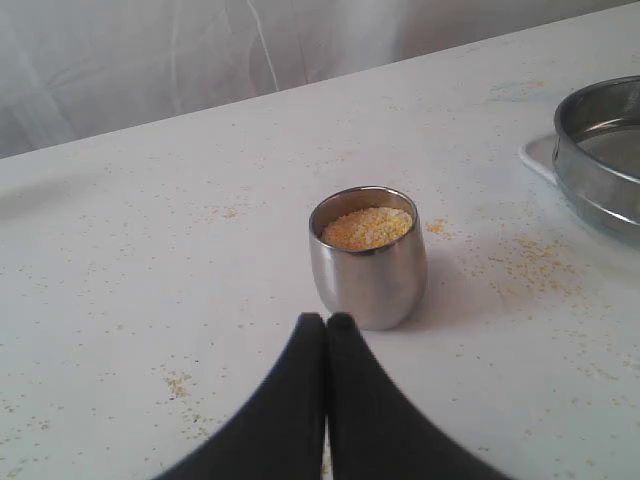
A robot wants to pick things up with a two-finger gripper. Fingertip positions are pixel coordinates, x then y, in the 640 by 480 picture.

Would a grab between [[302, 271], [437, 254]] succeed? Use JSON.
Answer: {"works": true}

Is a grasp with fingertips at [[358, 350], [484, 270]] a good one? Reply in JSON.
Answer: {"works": false, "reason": "misses"}

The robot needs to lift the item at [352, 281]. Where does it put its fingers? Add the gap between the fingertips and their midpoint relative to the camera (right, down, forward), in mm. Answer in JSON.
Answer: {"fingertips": [[302, 274], [442, 258]], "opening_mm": 90, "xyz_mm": [34, 31, 316]}

